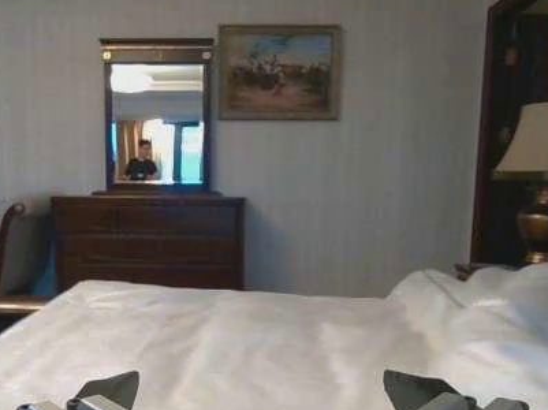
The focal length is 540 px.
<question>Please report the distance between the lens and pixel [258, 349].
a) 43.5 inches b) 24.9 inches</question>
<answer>a</answer>
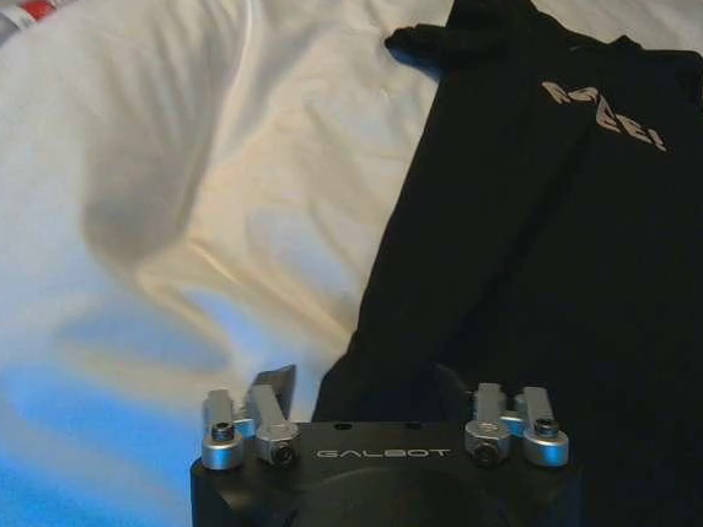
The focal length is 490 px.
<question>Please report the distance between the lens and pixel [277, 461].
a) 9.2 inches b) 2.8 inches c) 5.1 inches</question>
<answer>c</answer>
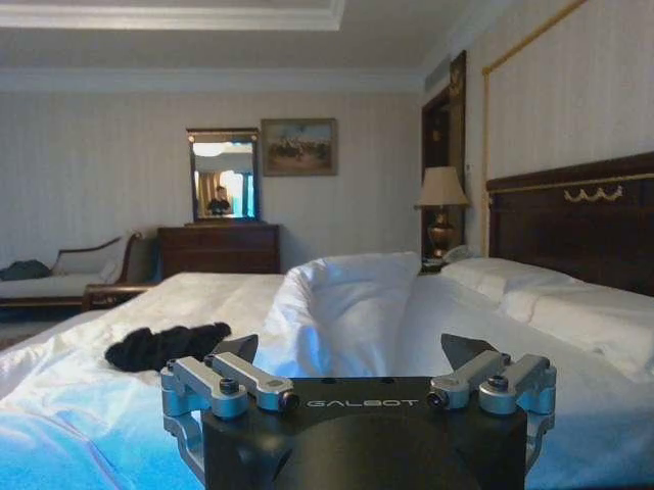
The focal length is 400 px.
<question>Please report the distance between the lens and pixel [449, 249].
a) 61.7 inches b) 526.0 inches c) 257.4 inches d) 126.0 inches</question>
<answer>d</answer>
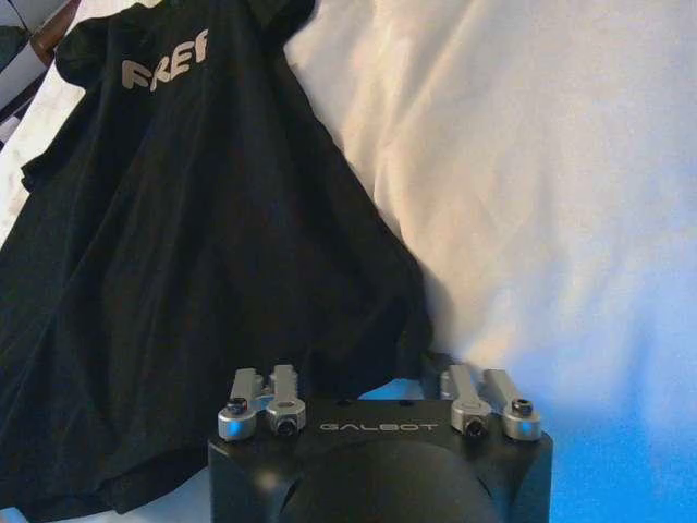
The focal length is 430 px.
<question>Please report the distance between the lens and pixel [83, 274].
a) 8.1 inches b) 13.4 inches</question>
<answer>b</answer>
